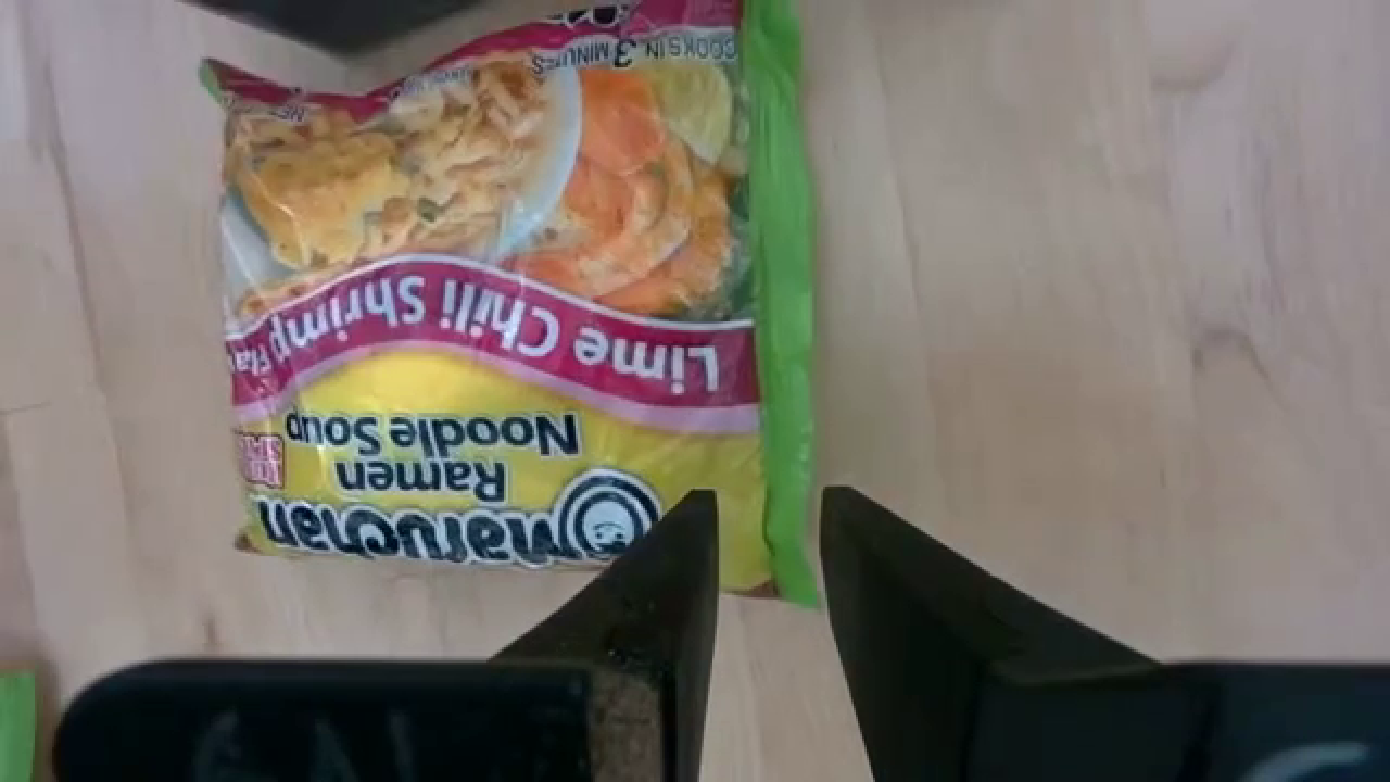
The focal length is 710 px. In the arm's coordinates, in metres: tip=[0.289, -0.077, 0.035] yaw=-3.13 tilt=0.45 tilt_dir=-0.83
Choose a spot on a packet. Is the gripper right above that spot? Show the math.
Packet: at (509, 296)
Where the gripper would land: (796, 488)
Offset right in the picture ≈ -0.052 m
Offset up in the picture ≈ 0.037 m
Picture right, in the arm's axes = (cos(yaw), sin(yaw)) = (cos(-3.13), sin(-3.13)) = (-1.000, -0.012)
Picture up, in the arm's axes = (-sin(yaw), cos(yaw)) = (0.012, -1.000)
Move = offset right · picture right + offset up · picture up = -0.052 · (-1.000, -0.012) + 0.037 · (0.012, -1.000) = (0.052, -0.036) m
Goal = tip + move = (0.289, -0.077) + (0.052, -0.036) = (0.341, -0.113) m
Distance to move = √(0.052² + (-0.036)²) = 0.063 m
Lined up (within 0.02 m)? 0.063 ≥ 0.02, so no
